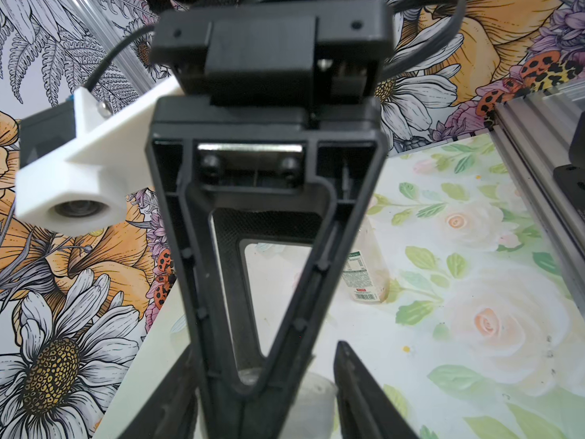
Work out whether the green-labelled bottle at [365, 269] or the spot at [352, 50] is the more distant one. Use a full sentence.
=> Looking at the green-labelled bottle at [365, 269] and the spot at [352, 50], the one further back is the green-labelled bottle at [365, 269].
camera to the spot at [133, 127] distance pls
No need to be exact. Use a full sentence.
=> The camera sees the spot at [133, 127] at a depth of 9 cm.
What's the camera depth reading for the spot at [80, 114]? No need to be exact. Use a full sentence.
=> The spot at [80, 114] appears at a camera distance of 10 cm.
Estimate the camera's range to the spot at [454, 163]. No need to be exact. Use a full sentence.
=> The camera sees the spot at [454, 163] at a depth of 52 cm.
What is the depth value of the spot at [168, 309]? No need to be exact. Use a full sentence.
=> The photo places the spot at [168, 309] at a depth of 62 cm.
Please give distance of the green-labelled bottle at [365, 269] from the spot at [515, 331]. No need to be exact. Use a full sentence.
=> The green-labelled bottle at [365, 269] and the spot at [515, 331] are 17 cm apart.
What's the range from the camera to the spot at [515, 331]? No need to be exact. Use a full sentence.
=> From where the picture was taken, the spot at [515, 331] is about 32 cm away.
